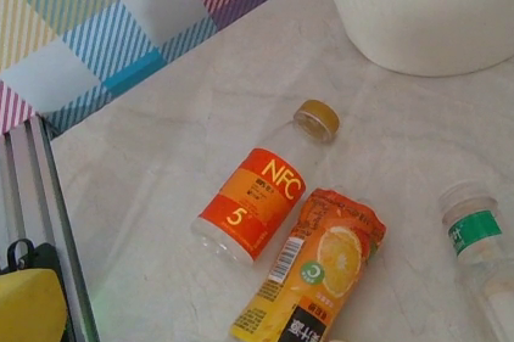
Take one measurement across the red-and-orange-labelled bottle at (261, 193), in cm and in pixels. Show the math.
Real size ≈ 15.9 cm
Edge pixels: (215, 251), (331, 108)
Size in pixels = √((331 - 215)² + (251 - 108)²) = 184 px
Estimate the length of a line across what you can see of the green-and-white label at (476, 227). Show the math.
Real size ≈ 3.2 cm
Edge pixels: (451, 240), (495, 219)
Size in pixels = √((495 - 451)² + (240 - 219)²) = 49 px
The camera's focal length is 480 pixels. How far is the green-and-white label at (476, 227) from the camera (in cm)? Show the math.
Depth = focal length × real size / size in pixels = 480 × 3.2 / 49 = 31.3 cm
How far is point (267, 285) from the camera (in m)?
0.329
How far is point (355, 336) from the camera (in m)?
0.344
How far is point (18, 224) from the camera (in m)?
0.515
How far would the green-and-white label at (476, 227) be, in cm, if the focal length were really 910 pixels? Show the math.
Depth = focal length × real size / size in pixels = 910 × 3.2 / 49 = 59.4 cm
